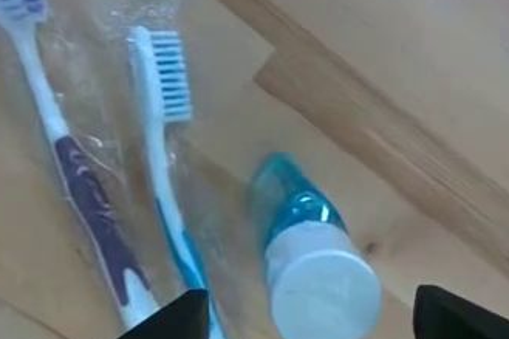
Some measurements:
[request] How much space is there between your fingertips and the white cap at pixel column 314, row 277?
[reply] About 1.4 cm.
